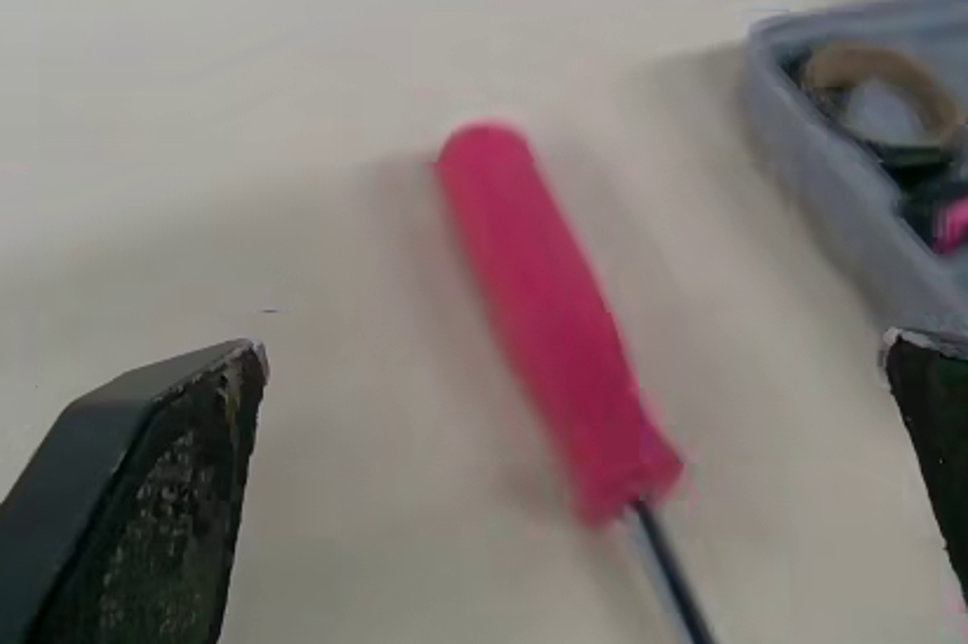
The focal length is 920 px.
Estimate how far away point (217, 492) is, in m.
0.086
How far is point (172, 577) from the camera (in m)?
0.072
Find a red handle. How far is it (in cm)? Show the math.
Position in the image: (553, 318)
Opposite edges: (499, 342), (603, 292)
Span in pixels = sqrt((603 - 499)**2 + (342 - 292)**2) = 115 px
Physical span ~ 2.2 cm
Depth = focal length * physical span / span in pixels = 920 * 2.2 / 115 = 17.6 cm
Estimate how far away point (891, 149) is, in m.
0.203
